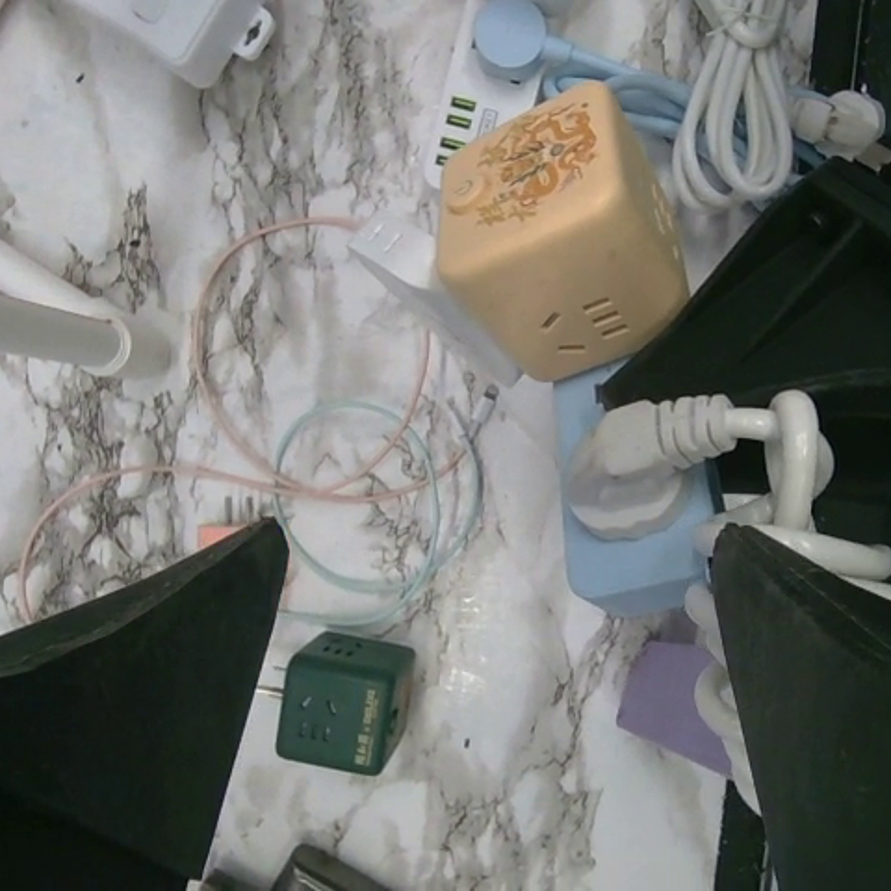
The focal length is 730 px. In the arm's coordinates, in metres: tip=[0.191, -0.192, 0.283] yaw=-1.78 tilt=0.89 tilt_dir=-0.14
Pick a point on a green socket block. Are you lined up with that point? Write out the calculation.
Green socket block: at (346, 700)
Where the gripper would land if lowered straight down: (562, 495)
Offset right in the image ≈ -0.108 m
Offset up in the image ≈ -0.104 m
Image right, in the arm's axes = (cos(yaw), sin(yaw)) = (cos(-1.78), sin(-1.78)) = (-0.208, -0.978)
Image up, in the arm's axes = (-sin(yaw), cos(yaw)) = (0.978, -0.208)
Move = offset right × image right + offset up × image up = -0.108 × (-0.208, -0.978) + (-0.104) × (0.978, -0.208) = (-0.079, 0.127) m
Goal = tip + move = (0.191, -0.192) + (-0.079, 0.127) = (0.112, -0.065) m
Distance to move = √((-0.079)² + 0.127²) = 0.150 m
Lined up (within 0.02 m)? 0.150 ≥ 0.02, so no
